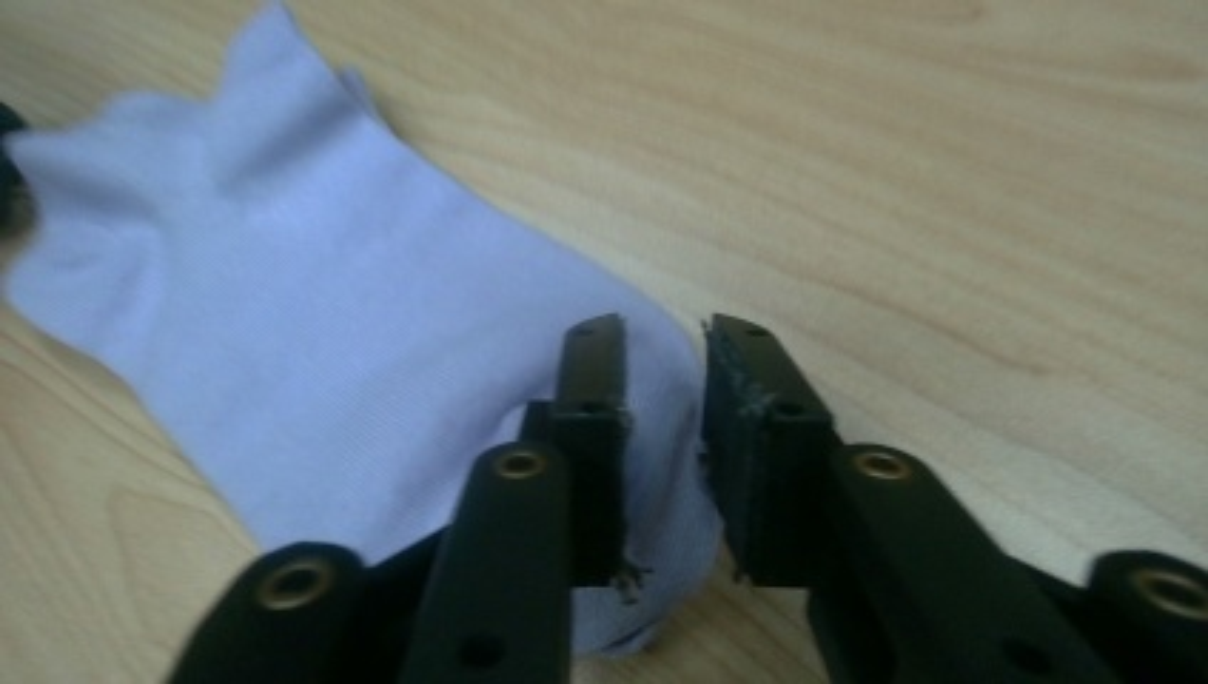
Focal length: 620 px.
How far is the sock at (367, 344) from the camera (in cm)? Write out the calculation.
Real size ≈ 8.3 cm
Opposite edges: (234, 511), (483, 200)
Size in pixels = √((483 - 234)² + (511 - 200)²) = 398 px
Distance from the camera = focal length × real size / size in pixels = 620 × 8.3 / 398 = 12.9 cm
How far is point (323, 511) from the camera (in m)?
0.104
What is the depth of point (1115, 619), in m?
0.054
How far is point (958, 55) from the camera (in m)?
0.161
